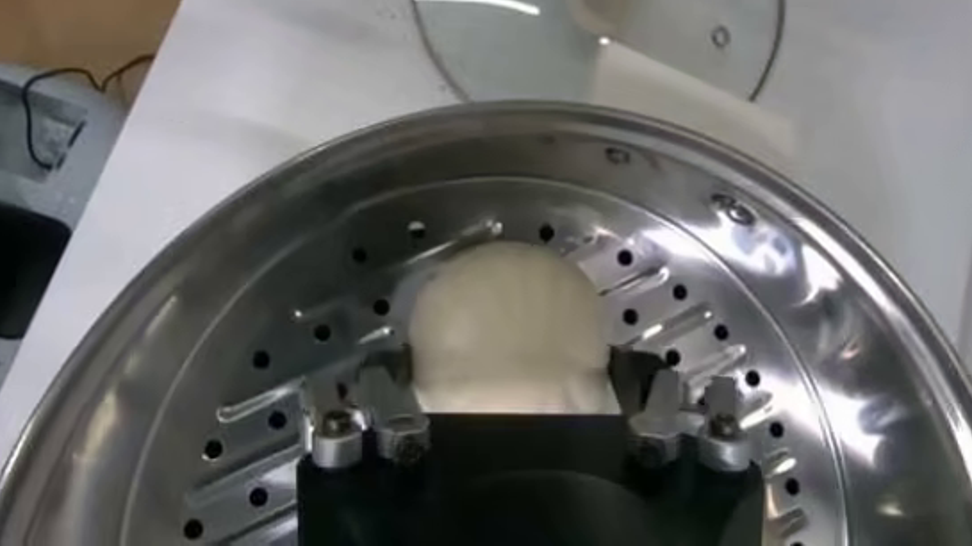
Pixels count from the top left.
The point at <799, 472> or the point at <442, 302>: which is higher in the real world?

the point at <442, 302>

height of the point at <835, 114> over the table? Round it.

0 cm

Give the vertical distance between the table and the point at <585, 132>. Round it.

22 cm

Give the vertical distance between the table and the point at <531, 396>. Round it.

21 cm

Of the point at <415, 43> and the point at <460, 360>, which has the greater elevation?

the point at <460, 360>

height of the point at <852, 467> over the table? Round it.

17 cm

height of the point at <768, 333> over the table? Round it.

16 cm

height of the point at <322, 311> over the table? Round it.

16 cm

